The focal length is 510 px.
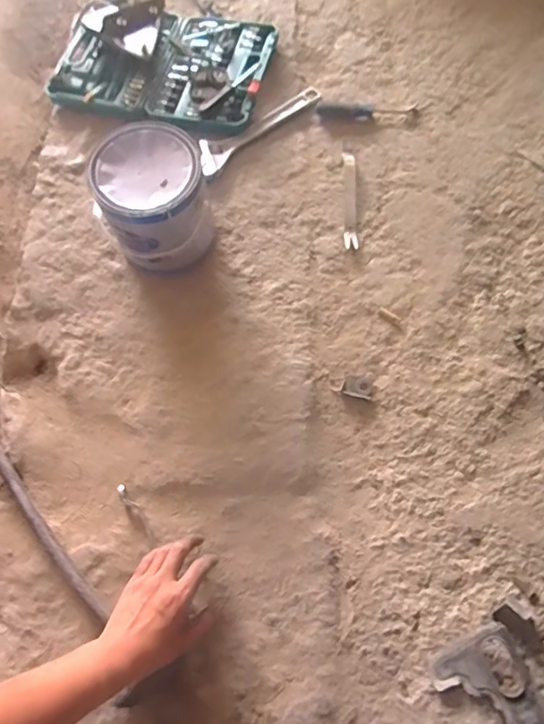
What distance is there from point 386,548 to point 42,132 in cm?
96.9

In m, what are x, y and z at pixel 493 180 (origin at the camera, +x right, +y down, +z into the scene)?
(0.377, -0.310, 0.862)

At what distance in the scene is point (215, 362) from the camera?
2.425 ft

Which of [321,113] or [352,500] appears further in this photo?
[321,113]

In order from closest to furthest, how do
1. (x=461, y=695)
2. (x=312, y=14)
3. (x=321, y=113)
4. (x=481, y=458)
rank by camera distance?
(x=461, y=695) → (x=481, y=458) → (x=321, y=113) → (x=312, y=14)

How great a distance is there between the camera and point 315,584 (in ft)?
2.06

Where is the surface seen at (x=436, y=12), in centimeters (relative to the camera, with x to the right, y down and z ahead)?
(33.7, -71.8, 104.0)

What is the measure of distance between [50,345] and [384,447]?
519 mm

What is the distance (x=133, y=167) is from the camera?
0.70 meters

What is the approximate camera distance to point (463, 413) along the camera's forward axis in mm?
713

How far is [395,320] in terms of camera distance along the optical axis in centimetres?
76.7

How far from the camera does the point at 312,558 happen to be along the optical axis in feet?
2.10

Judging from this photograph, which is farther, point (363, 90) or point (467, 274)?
point (363, 90)

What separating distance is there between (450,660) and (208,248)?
0.66 meters

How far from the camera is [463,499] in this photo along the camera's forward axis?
0.67 m

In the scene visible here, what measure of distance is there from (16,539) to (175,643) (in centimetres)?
27.7

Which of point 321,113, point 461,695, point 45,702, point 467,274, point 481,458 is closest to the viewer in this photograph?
point 45,702

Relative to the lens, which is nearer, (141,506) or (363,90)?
(141,506)

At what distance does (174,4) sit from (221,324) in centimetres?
77.7

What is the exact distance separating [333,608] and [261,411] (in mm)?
264

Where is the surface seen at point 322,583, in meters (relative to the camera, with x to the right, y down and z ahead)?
(0.063, 0.275, 0.629)

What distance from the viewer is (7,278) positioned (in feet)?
2.79

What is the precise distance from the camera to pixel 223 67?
952 mm
